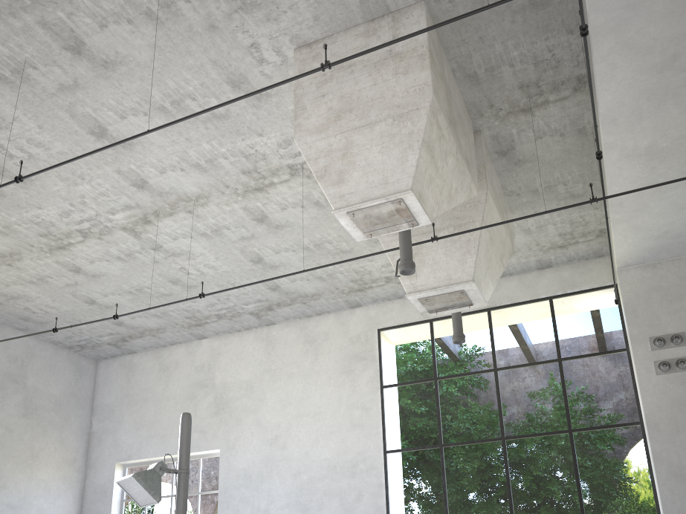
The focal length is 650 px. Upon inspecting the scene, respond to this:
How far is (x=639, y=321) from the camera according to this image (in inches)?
543

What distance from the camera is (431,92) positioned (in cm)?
842

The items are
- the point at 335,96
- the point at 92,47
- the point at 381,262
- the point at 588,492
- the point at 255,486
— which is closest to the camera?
the point at 335,96

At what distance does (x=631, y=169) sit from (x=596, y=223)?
3147mm

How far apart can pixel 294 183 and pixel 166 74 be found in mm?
3264

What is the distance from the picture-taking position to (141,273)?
51.5 ft

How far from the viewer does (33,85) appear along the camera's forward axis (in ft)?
33.7

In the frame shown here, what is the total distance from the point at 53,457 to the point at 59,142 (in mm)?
10876

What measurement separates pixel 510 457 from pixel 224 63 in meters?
20.8

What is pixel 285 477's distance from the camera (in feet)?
53.9

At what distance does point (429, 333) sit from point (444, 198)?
2188 centimetres

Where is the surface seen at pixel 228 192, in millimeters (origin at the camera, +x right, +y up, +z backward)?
(-2193, 1204, -12845)

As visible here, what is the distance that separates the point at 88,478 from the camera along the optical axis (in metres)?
19.1

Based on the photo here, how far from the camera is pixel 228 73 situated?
1017cm

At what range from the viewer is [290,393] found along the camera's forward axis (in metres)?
17.5

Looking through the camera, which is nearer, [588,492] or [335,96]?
[335,96]

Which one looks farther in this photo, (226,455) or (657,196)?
(226,455)

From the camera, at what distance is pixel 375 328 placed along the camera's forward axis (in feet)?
56.6

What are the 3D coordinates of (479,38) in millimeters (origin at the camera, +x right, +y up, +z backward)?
(1919, 3027, -9712)

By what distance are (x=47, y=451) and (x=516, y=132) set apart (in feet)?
50.1

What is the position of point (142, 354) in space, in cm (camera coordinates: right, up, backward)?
(-629, -305, -2025)

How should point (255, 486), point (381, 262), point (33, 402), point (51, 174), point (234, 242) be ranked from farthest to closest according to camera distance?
point (33, 402) > point (255, 486) > point (381, 262) > point (234, 242) > point (51, 174)

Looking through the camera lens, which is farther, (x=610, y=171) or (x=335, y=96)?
(x=610, y=171)
